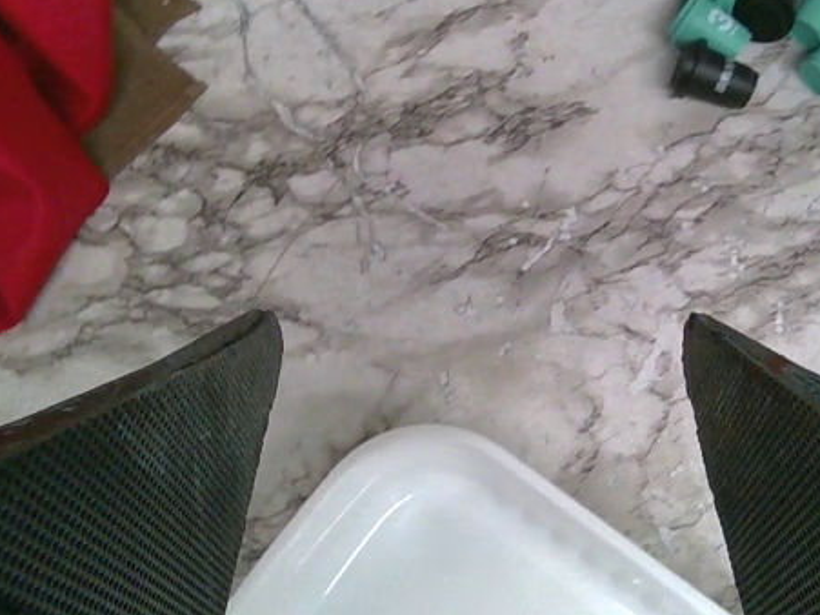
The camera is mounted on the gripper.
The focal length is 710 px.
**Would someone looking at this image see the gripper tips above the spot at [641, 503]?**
Yes

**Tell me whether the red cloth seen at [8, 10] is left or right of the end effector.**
Left

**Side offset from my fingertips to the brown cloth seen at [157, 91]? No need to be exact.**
Left: 8 in

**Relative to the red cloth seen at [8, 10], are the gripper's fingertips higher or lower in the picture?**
Lower

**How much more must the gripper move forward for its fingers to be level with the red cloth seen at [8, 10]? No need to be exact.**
Roughly 9 in

